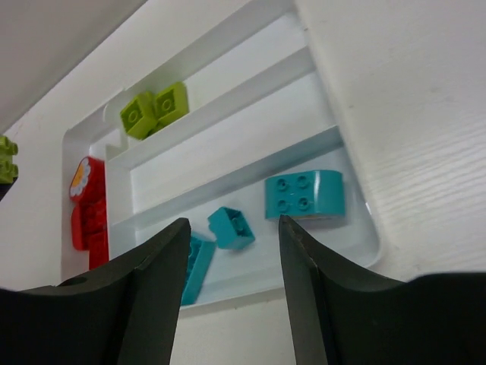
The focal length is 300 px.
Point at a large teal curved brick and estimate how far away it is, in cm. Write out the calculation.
Location: (307, 194)
Opposite edges: (265, 195), (344, 192)
Size in pixels = √((344 - 265)² + (195 - 192)²) = 79 px
True size ≈ 5.9 cm
Distance = focal length · true size / size in pixels = 300 · 5.9 / 79 = 22.4 cm
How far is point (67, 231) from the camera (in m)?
0.37
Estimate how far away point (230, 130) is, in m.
0.31
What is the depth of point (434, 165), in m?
0.21
